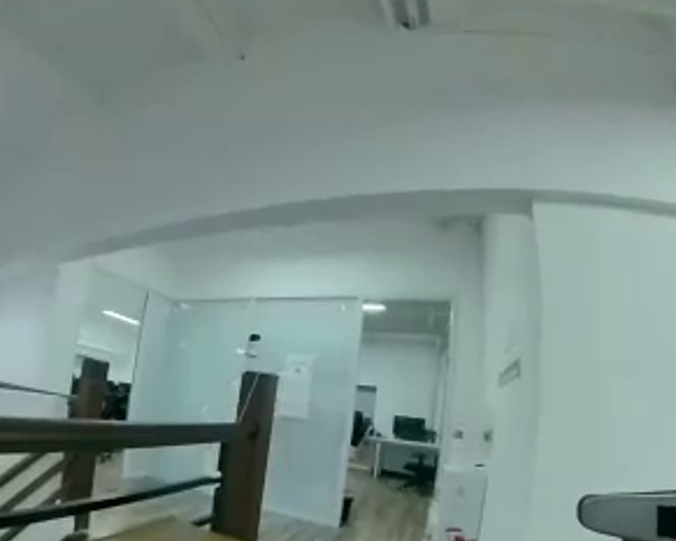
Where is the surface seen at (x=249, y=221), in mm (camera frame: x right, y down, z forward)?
(-491, -290, 2014)

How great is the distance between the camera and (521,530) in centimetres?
109.9

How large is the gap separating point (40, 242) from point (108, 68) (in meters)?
1.590

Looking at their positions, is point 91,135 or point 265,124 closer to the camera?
point 265,124

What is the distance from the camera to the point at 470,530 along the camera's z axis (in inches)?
72.49

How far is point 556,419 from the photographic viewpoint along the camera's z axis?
121.3 cm

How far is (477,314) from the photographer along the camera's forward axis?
3.313 m

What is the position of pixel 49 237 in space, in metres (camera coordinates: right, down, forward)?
(-2.401, -0.432, 2.477)

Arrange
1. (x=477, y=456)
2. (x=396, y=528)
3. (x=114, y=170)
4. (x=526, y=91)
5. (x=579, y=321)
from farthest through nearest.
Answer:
(x=396, y=528), (x=114, y=170), (x=477, y=456), (x=526, y=91), (x=579, y=321)

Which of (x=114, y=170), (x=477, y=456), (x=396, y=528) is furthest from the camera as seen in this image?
(x=396, y=528)

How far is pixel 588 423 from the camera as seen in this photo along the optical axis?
3.852ft

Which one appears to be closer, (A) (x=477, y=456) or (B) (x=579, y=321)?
(B) (x=579, y=321)

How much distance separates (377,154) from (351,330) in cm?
211.1

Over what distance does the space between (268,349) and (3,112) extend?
3.626 m

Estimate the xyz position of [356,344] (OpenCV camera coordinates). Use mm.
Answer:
(198, 731, 3502)

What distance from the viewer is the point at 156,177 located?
88.51 inches

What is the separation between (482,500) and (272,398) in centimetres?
155.8

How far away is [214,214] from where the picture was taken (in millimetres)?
1963

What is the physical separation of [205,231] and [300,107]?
0.927 meters

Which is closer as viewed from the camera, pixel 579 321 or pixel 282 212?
pixel 579 321

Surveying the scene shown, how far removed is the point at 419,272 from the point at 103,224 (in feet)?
9.311

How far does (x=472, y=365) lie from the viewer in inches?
122.57

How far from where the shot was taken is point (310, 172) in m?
1.883
